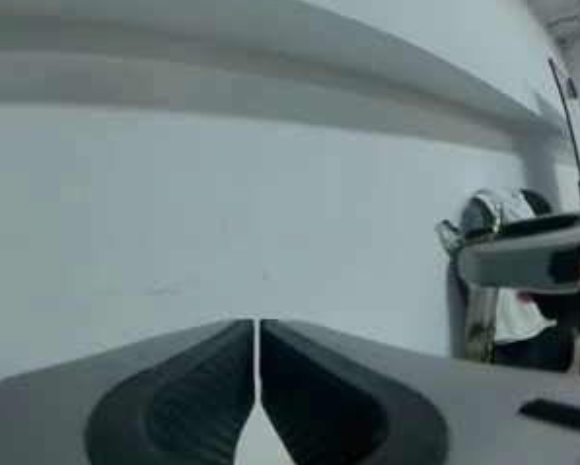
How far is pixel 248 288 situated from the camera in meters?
0.503

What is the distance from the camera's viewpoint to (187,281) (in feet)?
1.467

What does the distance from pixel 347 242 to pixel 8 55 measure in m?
0.706

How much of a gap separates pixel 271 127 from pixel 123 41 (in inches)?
12.16

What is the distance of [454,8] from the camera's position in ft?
2.340

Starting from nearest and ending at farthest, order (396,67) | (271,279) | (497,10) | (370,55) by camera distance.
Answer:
(271,279) → (370,55) → (396,67) → (497,10)

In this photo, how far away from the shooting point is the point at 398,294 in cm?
71.6

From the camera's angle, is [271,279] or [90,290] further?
[271,279]

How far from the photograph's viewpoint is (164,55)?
40.9 cm

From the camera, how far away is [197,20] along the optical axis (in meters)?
0.391

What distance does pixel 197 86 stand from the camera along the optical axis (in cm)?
44.6

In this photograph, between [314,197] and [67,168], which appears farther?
[314,197]

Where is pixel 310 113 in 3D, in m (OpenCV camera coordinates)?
(0.047, -0.244, 0.576)

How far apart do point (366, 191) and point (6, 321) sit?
70.1cm

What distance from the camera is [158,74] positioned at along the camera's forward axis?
16.03 inches

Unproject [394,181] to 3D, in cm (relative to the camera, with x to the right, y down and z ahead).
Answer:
(26.0, -11.9, 71.3)

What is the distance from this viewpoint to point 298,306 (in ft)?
1.833

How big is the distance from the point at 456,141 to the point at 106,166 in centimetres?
102.0

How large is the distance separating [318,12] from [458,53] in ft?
1.636

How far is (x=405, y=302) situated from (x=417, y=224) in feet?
0.657

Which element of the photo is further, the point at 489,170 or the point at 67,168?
the point at 489,170

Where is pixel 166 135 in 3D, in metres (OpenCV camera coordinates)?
(-0.196, -0.151, 0.421)

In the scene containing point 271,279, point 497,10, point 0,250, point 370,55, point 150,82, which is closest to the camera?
point 0,250
